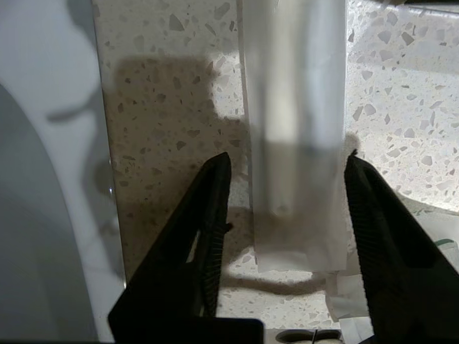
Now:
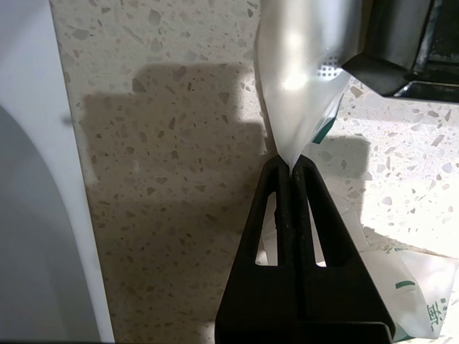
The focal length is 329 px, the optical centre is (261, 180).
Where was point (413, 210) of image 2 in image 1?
[452, 171]
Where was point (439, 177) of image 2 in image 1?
out of view
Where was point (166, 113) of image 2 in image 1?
[203, 56]
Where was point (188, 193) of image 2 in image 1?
[220, 148]
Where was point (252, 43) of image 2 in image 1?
out of view
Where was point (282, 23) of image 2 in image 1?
out of view
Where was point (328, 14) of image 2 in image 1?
out of view
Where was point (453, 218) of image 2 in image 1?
out of view
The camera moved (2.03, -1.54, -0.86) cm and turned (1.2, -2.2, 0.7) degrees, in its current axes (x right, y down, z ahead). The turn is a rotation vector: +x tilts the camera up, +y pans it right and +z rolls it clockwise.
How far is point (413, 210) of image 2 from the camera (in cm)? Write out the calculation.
Match in image 1: (452, 171)
Lens distortion: small
Without the rotation = (452, 171) rotated by (-1.2, 2.2, -0.7) degrees = (469, 175)
Parallax in x = 469 - 413 = 56 px
Pixels from centre = 469 - 261 = 208 px
Depth = (focal length * move right - pixels from centre * move ahead) / parallax = (329 * 2.03 - 208 * (-0.86)) / 56 = (667.87 - (-178.88)) / 56 = 846.75 / 56 = 15.1 cm
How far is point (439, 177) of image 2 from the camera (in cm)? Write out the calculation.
Match in image 1: out of view, so can't triangulate
Estimated depth ≈ 14.1 cm
